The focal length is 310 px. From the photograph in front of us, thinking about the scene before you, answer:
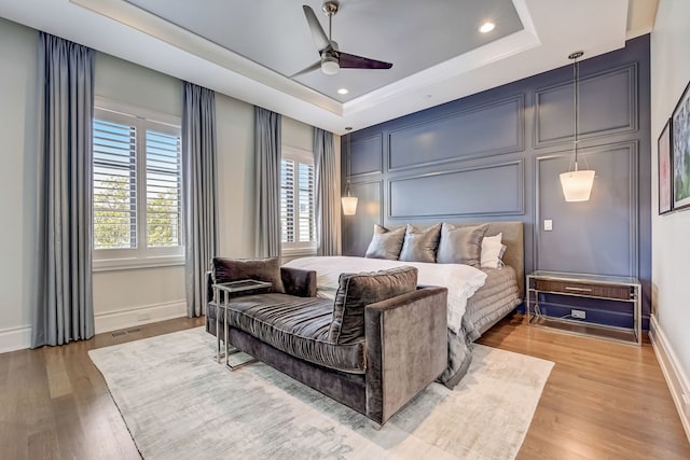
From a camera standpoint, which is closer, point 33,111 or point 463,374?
point 463,374

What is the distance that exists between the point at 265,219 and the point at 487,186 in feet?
10.8

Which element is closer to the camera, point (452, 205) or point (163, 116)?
point (163, 116)

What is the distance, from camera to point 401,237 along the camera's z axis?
4.42 metres

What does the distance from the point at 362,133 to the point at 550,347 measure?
14.9 feet

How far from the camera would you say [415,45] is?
138 inches

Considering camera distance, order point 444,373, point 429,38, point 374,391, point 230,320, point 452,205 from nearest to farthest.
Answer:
point 374,391
point 444,373
point 230,320
point 429,38
point 452,205

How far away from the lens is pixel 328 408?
6.40ft

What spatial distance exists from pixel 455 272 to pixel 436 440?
4.40ft

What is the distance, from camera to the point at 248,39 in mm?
3357

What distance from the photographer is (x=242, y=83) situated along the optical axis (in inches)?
159

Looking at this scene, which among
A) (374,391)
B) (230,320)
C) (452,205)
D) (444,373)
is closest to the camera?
(374,391)

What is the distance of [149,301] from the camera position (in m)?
3.85

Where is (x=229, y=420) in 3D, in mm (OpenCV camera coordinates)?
(-680, 1119, 1831)

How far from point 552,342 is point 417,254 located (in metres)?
1.64

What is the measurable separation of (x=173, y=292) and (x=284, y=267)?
173cm

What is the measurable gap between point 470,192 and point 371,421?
3.61 metres

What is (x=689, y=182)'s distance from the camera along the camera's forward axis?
70.1 inches

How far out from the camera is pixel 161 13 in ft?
9.69

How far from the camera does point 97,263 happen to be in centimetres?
345

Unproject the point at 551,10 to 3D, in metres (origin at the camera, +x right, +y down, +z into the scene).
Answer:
(1.79, -1.91, 2.71)

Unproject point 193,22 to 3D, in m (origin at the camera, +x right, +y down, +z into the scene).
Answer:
(-1.49, -2.04, 3.07)

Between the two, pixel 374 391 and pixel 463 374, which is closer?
pixel 374 391
